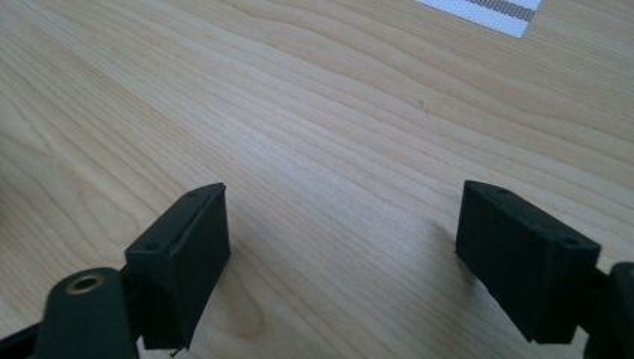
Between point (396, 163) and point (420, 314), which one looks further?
point (396, 163)

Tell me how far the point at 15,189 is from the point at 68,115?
0.112 ft

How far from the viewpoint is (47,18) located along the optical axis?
16.1 cm

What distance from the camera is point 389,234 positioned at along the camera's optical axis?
0.349 feet

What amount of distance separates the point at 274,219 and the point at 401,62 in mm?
92

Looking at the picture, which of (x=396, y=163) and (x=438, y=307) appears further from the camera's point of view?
(x=396, y=163)

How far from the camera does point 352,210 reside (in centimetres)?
11.0

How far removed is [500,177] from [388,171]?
41mm

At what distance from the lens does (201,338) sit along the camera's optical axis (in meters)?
0.091

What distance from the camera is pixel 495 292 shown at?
7.6 centimetres

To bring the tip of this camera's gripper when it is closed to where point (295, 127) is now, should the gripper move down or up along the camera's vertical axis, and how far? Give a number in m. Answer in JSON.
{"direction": "up", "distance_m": 0.029}

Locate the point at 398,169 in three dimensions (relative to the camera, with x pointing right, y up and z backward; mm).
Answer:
(30, 4, -118)

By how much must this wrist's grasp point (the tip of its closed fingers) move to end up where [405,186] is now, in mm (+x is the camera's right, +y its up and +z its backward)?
(23, 6, -3)

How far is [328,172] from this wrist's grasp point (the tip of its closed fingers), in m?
0.013

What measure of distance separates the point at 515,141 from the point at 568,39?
75 mm

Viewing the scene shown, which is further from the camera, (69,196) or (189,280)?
(69,196)

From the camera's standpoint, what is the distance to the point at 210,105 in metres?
0.133

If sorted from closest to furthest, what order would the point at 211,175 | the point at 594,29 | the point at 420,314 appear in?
the point at 420,314
the point at 211,175
the point at 594,29

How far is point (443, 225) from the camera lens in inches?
4.25

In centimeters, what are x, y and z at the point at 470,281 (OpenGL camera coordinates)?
(4.7, -3.1, -9.9)

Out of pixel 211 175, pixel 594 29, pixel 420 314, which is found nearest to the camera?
pixel 420 314

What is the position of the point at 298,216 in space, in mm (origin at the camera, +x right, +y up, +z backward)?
(-6, -12, -109)

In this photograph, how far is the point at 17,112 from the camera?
0.429 ft

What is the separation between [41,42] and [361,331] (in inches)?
7.42

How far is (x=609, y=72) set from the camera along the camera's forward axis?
0.472ft

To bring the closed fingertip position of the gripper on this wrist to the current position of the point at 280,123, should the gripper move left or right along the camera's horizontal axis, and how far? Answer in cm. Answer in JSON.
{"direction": "left", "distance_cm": 2.3}

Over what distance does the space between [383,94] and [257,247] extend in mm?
81
